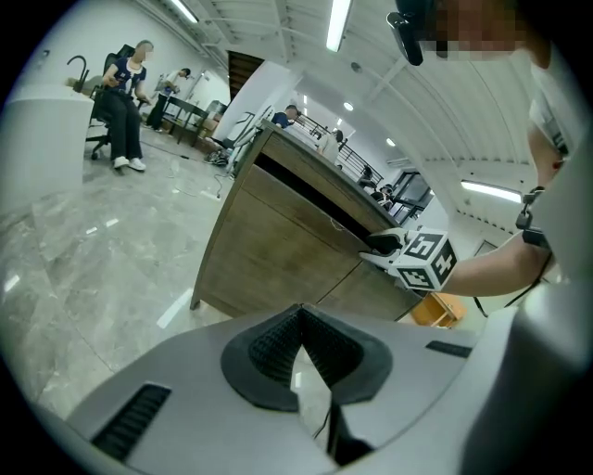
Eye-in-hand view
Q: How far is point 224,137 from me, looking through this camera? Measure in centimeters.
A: 284.5cm
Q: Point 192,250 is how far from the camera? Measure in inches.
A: 30.1in
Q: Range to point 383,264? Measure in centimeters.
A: 25.6cm
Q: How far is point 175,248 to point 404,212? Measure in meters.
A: 6.703m
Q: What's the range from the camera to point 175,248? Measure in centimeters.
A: 68.8cm
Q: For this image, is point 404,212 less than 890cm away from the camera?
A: yes
